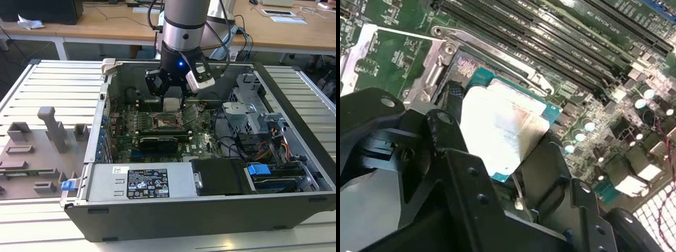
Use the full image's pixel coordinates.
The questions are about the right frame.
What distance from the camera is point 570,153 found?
0.922 ft

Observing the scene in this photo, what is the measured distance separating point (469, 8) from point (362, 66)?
0.301 ft

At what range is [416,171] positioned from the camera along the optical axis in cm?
10.2

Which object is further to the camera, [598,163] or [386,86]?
[598,163]

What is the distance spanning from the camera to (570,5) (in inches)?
8.39

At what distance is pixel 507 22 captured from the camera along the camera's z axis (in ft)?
0.706

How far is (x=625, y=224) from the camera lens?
111mm

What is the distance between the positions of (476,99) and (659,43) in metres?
0.151

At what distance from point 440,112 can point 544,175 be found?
54mm

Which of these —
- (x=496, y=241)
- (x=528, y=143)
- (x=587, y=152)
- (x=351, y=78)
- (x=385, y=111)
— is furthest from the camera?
(x=587, y=152)

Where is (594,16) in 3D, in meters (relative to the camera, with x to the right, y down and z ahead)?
(0.057, -0.073, 0.217)

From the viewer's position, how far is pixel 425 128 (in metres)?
0.104

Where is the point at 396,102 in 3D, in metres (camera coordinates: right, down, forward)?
(-0.038, -0.008, 0.103)

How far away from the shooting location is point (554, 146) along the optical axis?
0.142 m

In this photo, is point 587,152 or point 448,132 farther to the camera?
point 587,152

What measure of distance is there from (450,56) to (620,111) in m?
0.142

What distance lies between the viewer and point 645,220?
261 mm
